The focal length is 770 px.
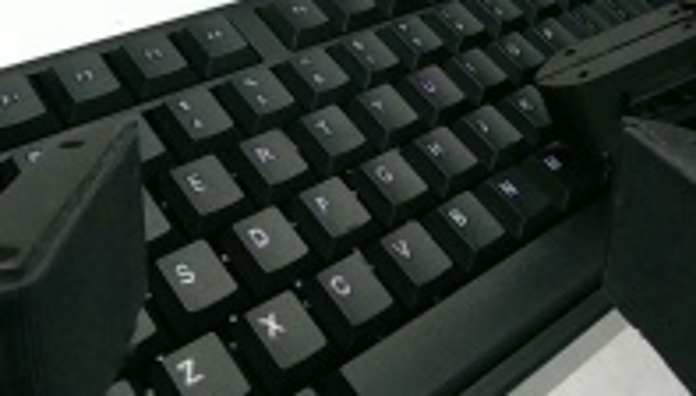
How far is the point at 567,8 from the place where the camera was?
0.26 metres

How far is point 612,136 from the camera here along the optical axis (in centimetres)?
19.1

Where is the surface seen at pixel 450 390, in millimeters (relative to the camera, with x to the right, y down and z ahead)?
(21, 39, 163)

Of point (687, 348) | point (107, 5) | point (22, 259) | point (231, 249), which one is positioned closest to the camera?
point (22, 259)

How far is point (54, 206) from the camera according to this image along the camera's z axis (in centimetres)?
7.7

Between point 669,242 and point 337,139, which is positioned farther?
point 337,139

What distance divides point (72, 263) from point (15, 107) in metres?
0.11

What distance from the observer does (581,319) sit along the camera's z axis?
185mm

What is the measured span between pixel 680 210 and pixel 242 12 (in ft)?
0.50

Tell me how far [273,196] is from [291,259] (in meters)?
0.02

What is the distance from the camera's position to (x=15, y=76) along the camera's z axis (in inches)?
6.85

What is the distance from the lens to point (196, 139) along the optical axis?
17.7 cm

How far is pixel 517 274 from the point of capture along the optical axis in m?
0.18

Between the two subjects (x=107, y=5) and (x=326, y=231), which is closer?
(x=326, y=231)

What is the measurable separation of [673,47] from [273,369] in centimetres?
11.7

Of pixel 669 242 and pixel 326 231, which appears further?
pixel 326 231

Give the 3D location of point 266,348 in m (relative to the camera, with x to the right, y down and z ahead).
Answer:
(-0.016, 0.029, 0.153)

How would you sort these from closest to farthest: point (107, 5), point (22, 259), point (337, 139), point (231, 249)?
point (22, 259), point (231, 249), point (337, 139), point (107, 5)

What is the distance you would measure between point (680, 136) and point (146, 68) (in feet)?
0.42

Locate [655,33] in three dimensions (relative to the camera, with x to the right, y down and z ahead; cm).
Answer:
(7.5, -4.1, 18.8)

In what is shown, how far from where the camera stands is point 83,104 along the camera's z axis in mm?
175

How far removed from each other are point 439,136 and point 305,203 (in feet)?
0.15

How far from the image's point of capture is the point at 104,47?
18.8cm
